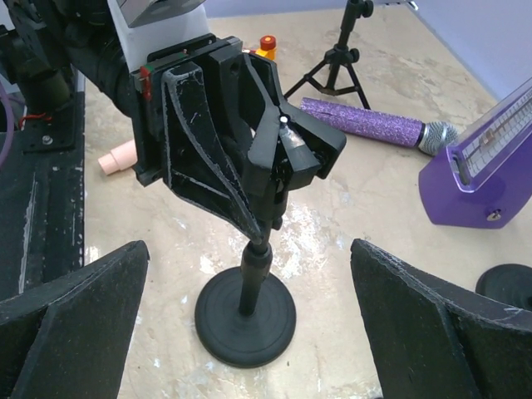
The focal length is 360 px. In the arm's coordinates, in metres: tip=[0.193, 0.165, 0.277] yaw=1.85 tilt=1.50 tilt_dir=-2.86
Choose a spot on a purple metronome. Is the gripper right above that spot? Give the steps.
Purple metronome: at (480, 179)
Spot straight below the gripper: below the picture
Offset right in the picture ≈ 0.284 m
Offset up in the picture ≈ 0.218 m
Picture right, in the arm's axes = (cos(yaw), sin(yaw)) = (cos(1.85), sin(1.85)) = (-0.276, 0.961)
Picture up, in the arm's axes = (-sin(yaw), cos(yaw)) = (-0.961, -0.276)
Move = offset right × picture right + offset up × picture up = 0.284 × (-0.276, 0.961) + 0.218 × (-0.961, -0.276) = (-0.288, 0.213) m
Target = tip + move = (0.193, 0.165) + (-0.288, 0.213) = (-0.095, 0.378) m
Distance to move = √((-0.288)² + 0.213²) = 0.358 m
Lined up (within 0.02 m)? 0.358 ≥ 0.02, so no
